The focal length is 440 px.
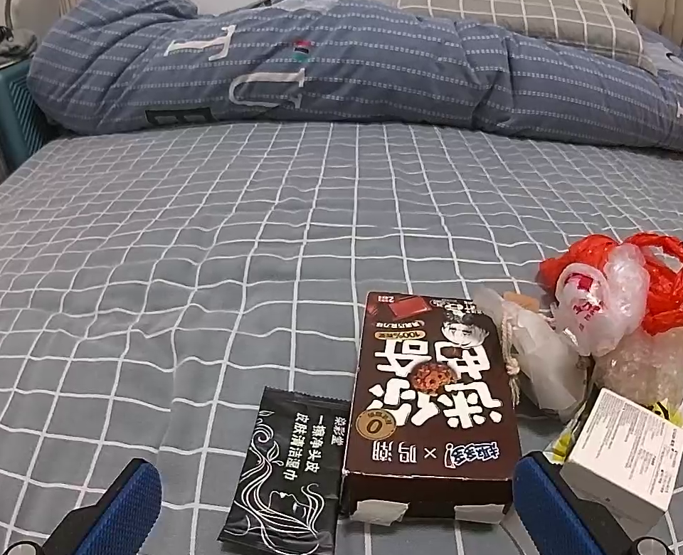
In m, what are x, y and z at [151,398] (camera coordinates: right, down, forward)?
(-0.135, 0.083, 0.282)

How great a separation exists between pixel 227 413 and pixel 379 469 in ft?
0.388

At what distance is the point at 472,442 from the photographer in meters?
0.203

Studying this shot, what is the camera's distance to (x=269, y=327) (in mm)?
336

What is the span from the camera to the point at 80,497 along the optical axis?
215 millimetres

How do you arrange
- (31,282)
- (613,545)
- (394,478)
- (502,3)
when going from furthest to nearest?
(502,3)
(31,282)
(394,478)
(613,545)

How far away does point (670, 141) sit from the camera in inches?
31.89

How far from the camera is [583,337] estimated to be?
0.229 meters

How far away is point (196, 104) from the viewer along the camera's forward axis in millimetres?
828

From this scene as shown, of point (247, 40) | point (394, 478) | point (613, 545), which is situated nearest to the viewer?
point (613, 545)

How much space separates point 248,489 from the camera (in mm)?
217

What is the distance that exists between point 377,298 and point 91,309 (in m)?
0.266

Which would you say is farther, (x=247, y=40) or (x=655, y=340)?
(x=247, y=40)

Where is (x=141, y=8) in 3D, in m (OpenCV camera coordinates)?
(-0.473, -0.681, 0.842)

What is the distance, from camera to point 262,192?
56.5cm

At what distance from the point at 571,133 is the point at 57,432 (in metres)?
0.968

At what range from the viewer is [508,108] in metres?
0.777

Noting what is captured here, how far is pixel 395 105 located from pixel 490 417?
70.3 cm

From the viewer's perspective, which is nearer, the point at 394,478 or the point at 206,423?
the point at 394,478

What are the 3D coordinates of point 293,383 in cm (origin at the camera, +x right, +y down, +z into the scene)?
(-3.3, 7.2, 29.3)

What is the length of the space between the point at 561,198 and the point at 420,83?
346 mm

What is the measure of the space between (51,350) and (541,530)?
1.238ft

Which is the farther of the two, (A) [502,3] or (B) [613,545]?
(A) [502,3]
